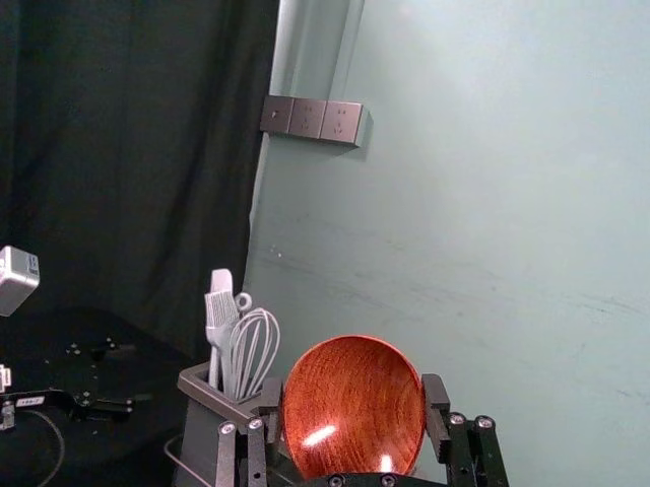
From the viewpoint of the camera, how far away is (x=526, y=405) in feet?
2.494

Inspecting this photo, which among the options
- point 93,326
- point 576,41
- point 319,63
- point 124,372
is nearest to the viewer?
point 124,372

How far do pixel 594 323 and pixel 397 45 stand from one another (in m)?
0.672

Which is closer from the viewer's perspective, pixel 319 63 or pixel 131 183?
pixel 131 183

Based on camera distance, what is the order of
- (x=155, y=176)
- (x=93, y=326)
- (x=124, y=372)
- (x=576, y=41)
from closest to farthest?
(x=124, y=372), (x=576, y=41), (x=93, y=326), (x=155, y=176)

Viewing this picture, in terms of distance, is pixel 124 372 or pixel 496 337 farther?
pixel 496 337

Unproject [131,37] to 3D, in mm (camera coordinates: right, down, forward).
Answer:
(-373, -403, 767)

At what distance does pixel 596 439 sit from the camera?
0.710 m

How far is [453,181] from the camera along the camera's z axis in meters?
0.812

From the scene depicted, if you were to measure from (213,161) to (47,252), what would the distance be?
391 mm

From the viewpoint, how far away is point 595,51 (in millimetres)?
694

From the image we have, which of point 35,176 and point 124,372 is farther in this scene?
point 35,176

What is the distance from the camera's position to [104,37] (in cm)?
73.7

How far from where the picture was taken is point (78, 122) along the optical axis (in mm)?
746

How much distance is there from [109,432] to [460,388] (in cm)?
63.7

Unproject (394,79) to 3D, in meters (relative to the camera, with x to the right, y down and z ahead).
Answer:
(0.152, -0.356, 0.859)

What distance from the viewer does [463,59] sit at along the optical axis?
79.3 cm

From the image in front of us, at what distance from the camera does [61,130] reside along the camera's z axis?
73.2 centimetres

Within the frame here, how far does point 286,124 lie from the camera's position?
94.1 centimetres

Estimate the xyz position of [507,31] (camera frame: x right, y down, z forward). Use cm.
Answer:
(34.9, -40.6, 75.6)

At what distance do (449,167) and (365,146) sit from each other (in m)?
0.193

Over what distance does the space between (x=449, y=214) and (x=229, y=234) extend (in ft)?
1.737

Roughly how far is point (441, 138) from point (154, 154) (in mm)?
607
